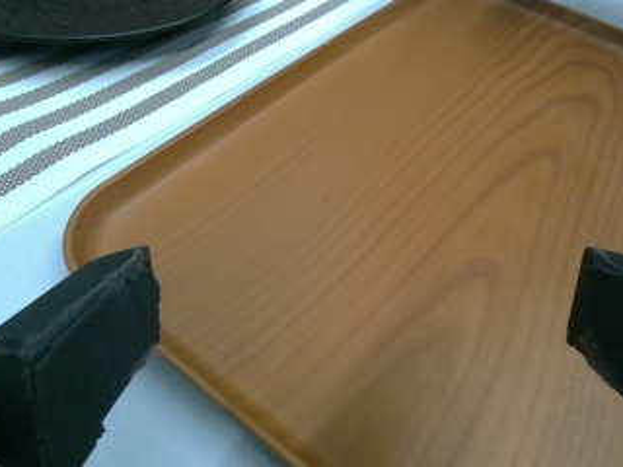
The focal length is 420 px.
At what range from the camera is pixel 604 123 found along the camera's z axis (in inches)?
9.88

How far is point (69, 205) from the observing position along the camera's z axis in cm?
18.2

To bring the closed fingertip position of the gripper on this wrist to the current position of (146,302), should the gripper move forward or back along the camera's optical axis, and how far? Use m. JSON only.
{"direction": "back", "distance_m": 0.027}

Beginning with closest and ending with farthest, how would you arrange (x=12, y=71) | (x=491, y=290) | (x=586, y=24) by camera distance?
1. (x=491, y=290)
2. (x=12, y=71)
3. (x=586, y=24)

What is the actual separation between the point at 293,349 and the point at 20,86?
0.201 meters

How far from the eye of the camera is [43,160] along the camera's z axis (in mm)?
196

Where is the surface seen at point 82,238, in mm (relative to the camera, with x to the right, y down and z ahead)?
(-87, 2, 164)

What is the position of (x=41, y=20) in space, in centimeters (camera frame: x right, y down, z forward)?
(-15.4, -12.2, 24.5)

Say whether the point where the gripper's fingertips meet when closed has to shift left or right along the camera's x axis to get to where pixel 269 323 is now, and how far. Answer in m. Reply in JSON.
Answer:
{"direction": "left", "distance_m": 0.028}

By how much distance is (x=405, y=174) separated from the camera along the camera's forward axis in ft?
0.682

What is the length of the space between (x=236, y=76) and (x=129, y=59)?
0.206 ft

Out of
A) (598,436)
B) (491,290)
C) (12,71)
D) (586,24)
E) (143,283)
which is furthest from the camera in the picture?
(586,24)

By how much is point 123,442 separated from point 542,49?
0.343 meters

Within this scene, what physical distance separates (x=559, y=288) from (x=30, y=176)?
23.6 centimetres

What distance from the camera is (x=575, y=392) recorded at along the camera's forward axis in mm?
149

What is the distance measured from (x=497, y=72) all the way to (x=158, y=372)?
26.5 cm

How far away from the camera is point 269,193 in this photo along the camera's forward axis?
0.630 ft

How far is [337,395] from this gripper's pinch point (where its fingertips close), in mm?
55

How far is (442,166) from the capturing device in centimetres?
21.4

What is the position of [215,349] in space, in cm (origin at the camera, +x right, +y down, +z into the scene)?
(-3.3, 4.0, 14.7)

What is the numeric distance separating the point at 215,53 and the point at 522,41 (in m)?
0.219

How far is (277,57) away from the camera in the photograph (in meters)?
0.266

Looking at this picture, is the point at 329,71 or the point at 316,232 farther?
the point at 329,71

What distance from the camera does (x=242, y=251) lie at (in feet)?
0.565

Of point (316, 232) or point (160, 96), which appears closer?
point (316, 232)

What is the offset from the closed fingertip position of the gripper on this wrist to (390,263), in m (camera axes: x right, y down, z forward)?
(0.020, 0.005, 0.062)

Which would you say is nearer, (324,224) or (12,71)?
(324,224)
